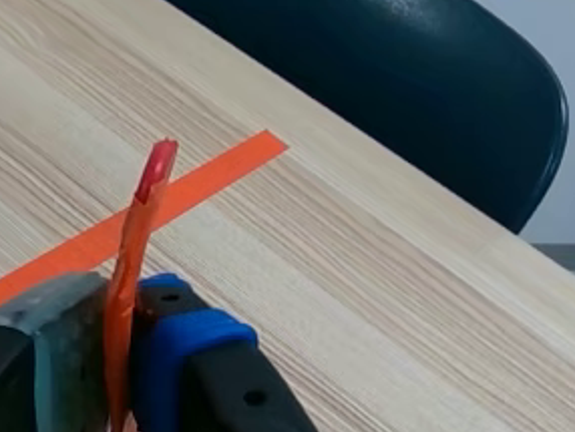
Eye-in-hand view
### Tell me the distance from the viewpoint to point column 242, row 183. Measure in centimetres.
44.4 cm

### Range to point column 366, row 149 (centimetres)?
51.6 cm

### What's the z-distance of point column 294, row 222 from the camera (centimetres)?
43.6 cm

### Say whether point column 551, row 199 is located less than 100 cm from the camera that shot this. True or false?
false

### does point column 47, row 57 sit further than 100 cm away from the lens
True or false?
false

